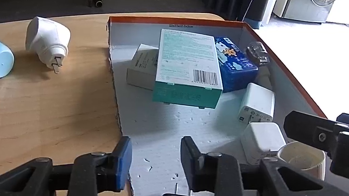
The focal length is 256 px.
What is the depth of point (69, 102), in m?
0.28
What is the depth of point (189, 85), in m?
0.24
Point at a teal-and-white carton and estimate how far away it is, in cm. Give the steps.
Location: (187, 70)
Edge pixels: (157, 65), (220, 73)
Size in pixels = √((220 - 157)² + (73 - 65)²) = 64 px
Actual size ≈ 6.6 cm
Distance from the camera = focal length × actual size / size in pixels = 256 × 6.6 / 64 = 26.4 cm
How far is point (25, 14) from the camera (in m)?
1.15
